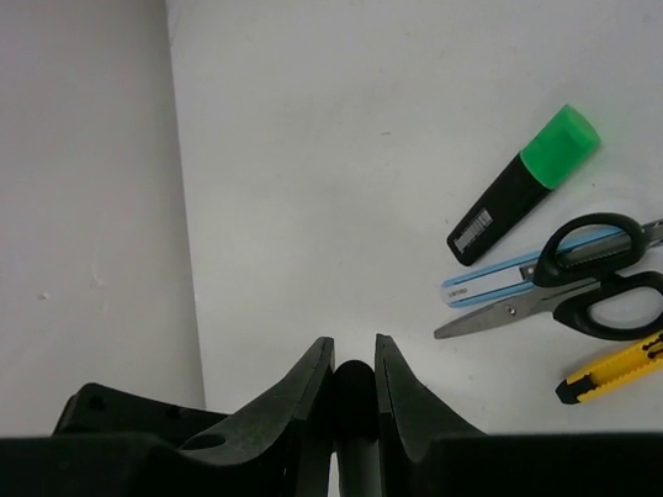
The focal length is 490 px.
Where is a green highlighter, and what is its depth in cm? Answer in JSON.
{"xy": [567, 141], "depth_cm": 23.1}
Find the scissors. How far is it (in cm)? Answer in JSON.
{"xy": [567, 289], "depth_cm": 24.6}
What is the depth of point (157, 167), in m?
0.66
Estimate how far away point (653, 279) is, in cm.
21.3
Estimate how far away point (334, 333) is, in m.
0.43
